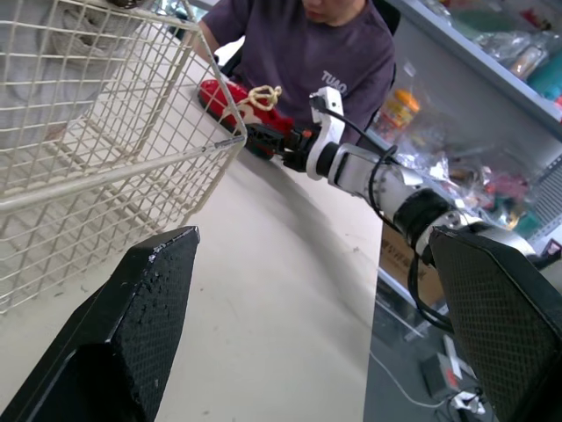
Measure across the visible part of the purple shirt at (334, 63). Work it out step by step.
Physical size ≈ 39.4 cm
Opposite edges: (241, 63), (393, 63)
Apparent size = 393 − 241 = 152 px
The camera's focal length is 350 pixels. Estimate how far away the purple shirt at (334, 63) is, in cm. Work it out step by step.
Depth = focal length × physical size / apparent size = 350 × 39.4 / 152 = 90.7 cm
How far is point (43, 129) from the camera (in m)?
0.197
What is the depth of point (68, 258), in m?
0.191
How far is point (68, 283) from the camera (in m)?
0.184
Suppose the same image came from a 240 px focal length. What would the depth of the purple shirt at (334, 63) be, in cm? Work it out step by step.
Depth = focal length × physical size / apparent size = 240 × 39.4 / 152 = 62.2 cm
